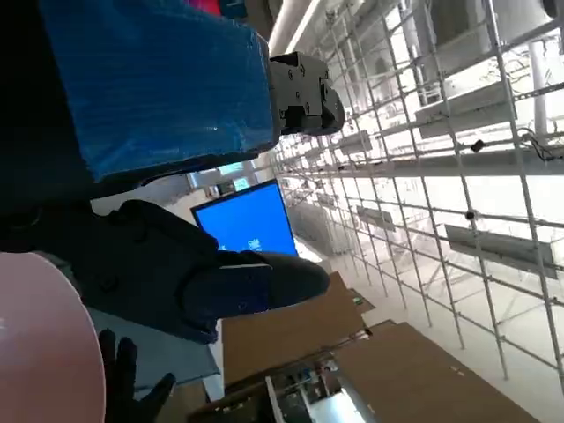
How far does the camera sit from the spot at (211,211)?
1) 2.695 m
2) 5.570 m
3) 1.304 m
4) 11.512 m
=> 3) 1.304 m
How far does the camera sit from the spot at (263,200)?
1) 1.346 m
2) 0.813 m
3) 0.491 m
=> 1) 1.346 m
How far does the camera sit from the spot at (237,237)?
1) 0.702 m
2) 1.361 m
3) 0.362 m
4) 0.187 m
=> 2) 1.361 m
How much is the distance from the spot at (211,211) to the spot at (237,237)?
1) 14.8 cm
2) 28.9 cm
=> 1) 14.8 cm
